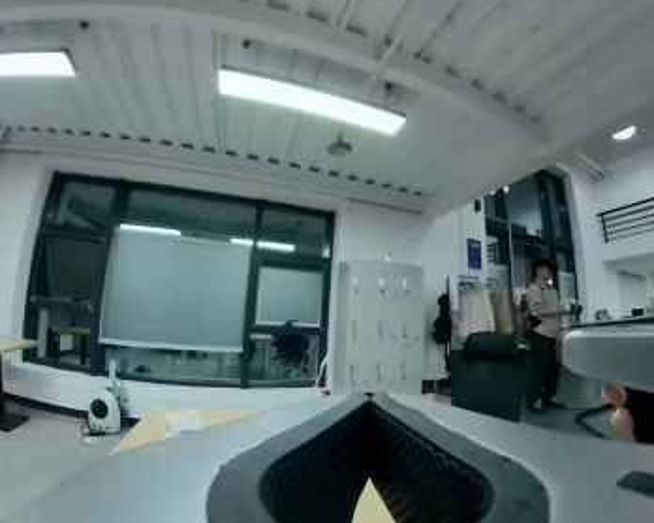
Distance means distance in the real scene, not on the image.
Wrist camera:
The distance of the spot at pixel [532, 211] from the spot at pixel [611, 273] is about 3.26 metres.
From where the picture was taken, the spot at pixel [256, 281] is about 3.20 metres away.
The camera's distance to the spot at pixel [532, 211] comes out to 4.93 metres.
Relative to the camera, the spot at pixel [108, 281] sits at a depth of 2.75 metres.
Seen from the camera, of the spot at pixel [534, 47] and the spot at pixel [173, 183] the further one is the spot at pixel [173, 183].
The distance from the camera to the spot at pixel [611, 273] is 5.13 metres.
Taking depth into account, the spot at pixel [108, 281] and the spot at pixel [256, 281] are 1.65 metres apart.
